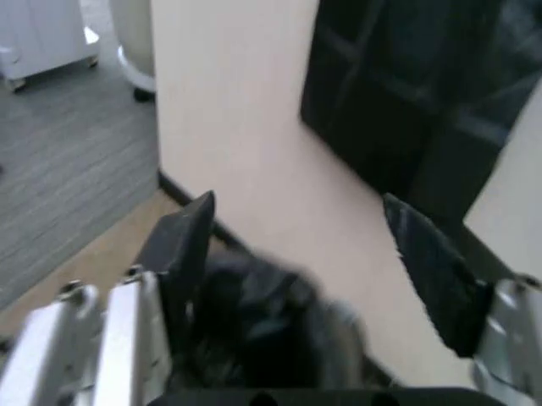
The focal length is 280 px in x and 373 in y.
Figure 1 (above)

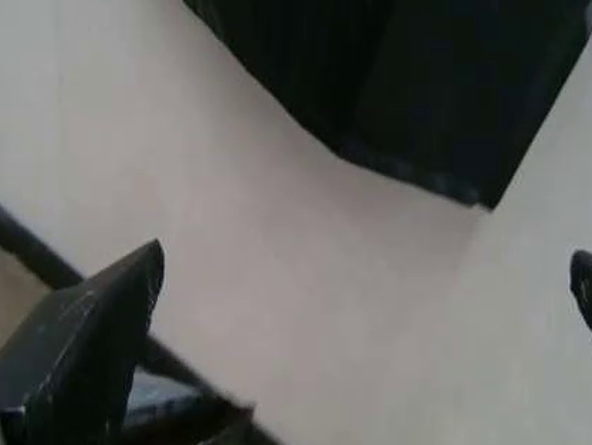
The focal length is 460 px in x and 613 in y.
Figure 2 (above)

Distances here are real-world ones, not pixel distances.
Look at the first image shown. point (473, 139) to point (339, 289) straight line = 380 mm
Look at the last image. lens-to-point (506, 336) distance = 334 mm
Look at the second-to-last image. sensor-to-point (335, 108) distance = 427 mm
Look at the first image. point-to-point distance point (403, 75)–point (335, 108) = 107 mm
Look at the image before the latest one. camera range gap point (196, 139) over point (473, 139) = 389 mm
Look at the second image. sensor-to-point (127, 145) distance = 434 mm
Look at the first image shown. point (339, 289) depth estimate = 637 mm
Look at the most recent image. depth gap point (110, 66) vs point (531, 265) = 100 mm
